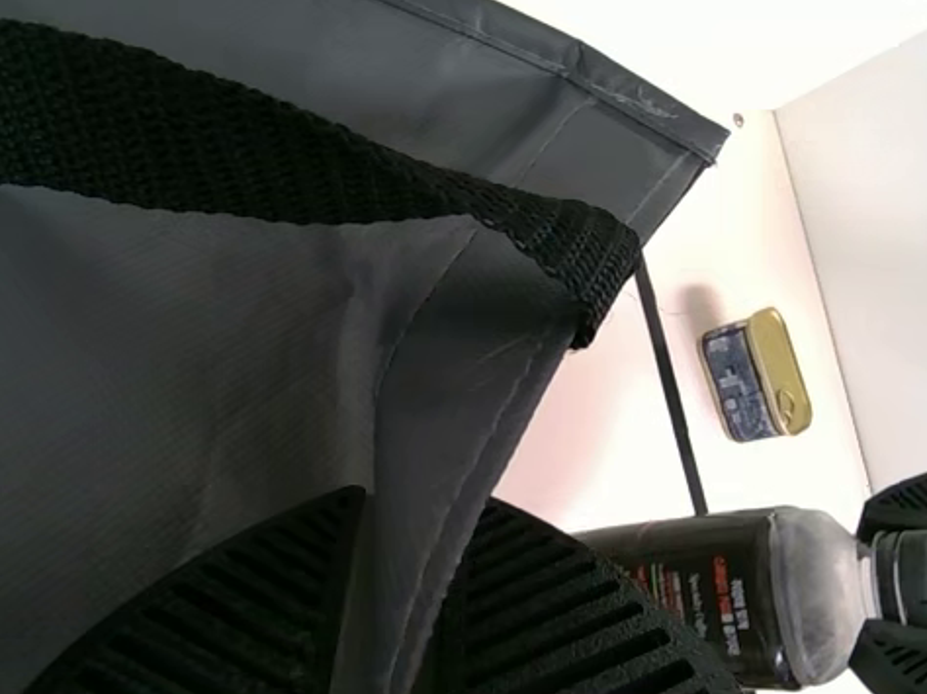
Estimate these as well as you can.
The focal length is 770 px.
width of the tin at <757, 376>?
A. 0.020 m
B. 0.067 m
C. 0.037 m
B
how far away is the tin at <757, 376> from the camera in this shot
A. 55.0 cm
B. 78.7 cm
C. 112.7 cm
A
